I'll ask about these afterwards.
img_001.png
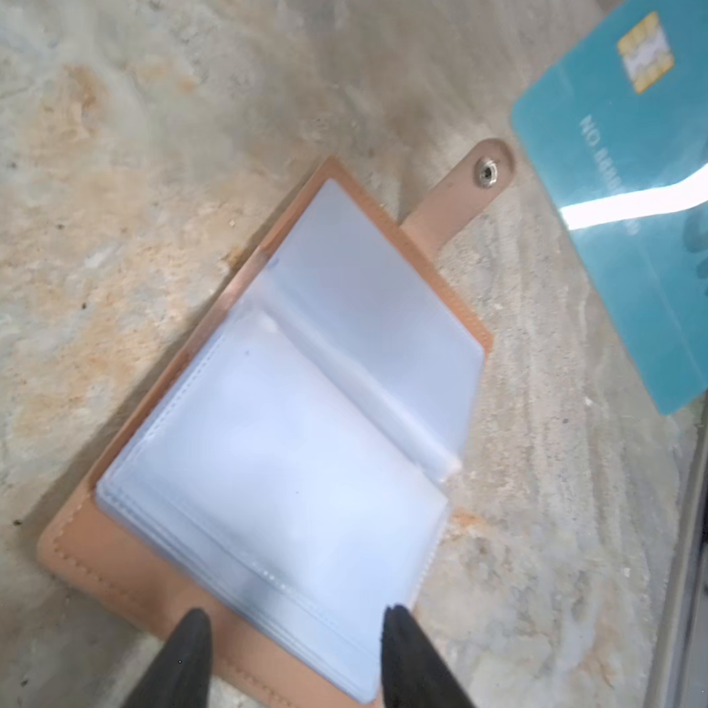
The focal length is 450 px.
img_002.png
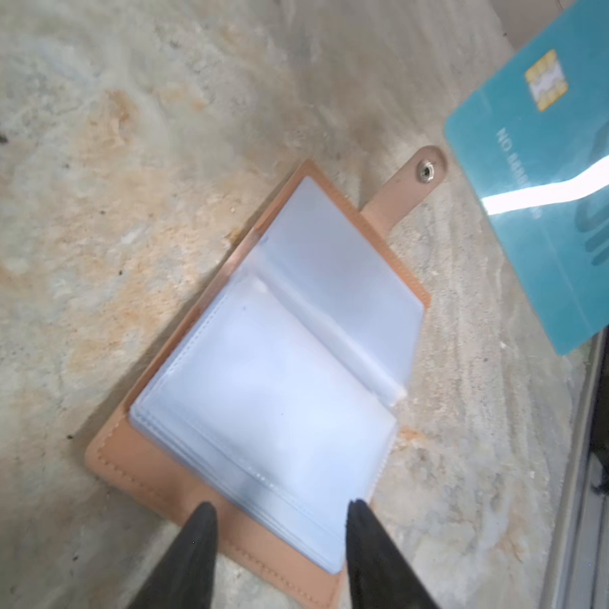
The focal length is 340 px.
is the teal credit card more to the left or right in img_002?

right

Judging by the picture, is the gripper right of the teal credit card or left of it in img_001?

left

